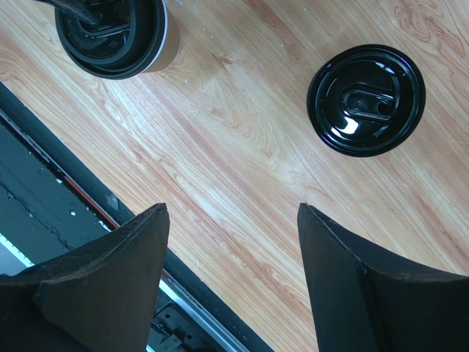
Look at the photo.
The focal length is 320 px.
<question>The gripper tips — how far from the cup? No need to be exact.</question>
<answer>roughly 172 mm</answer>
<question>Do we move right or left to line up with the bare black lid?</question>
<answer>The answer is right.</answer>
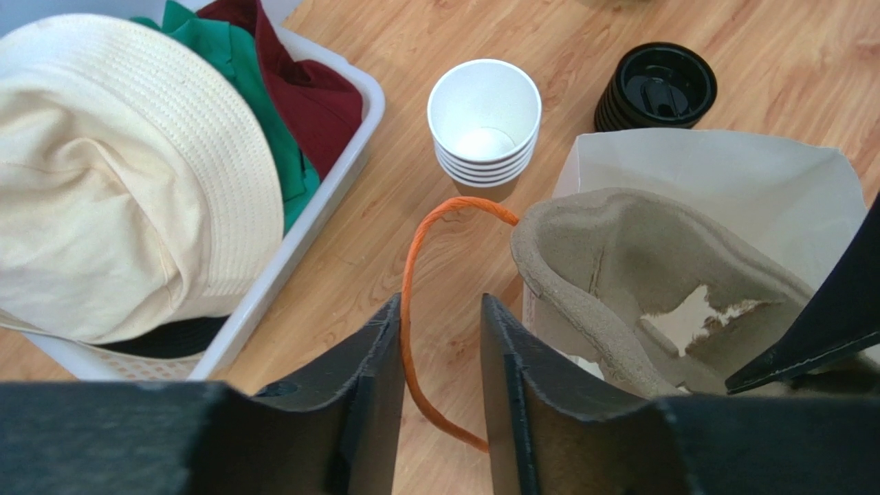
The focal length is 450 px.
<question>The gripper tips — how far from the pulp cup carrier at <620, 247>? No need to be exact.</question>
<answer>roughly 85 mm</answer>
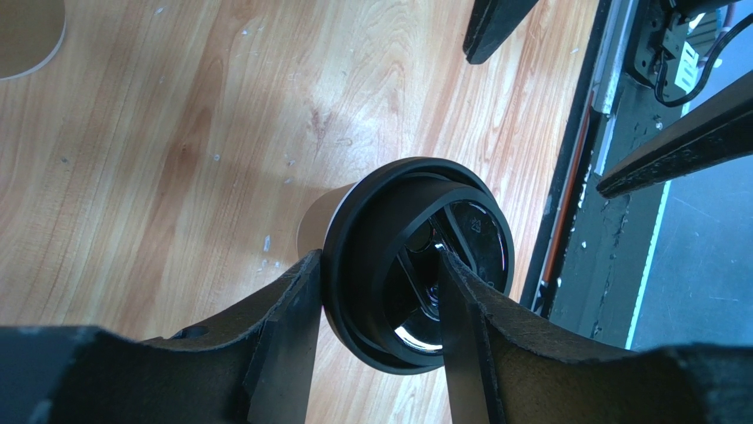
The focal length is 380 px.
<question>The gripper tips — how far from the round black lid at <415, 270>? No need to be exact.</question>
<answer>roughly 17 mm</answer>
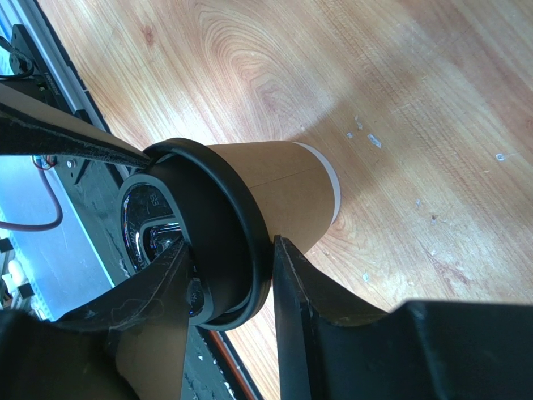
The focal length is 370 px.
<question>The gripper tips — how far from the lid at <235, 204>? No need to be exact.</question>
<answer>roughly 22 mm</answer>
